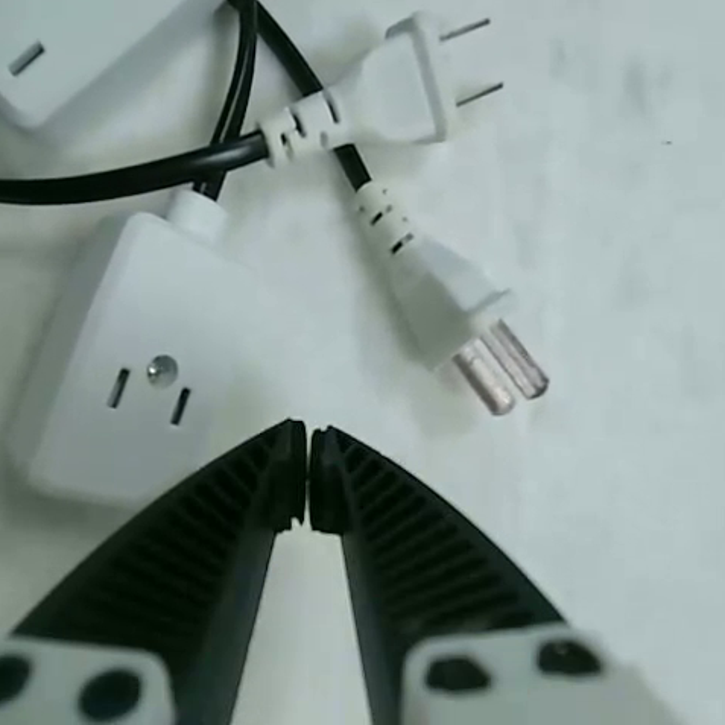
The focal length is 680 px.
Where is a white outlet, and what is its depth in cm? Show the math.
Location: (136, 368)
Endpoints: (90, 498), (199, 197)
Size in the image = sqrt((199 - 90)^2 + (498 - 197)^2) = 320 px
True size ≈ 5.5 cm
Distance = focal length * true size / size in the image = 680 * 5.5 / 320 = 11.7 cm
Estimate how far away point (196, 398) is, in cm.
12.0
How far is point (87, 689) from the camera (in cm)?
6.8
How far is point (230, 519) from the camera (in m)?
0.10
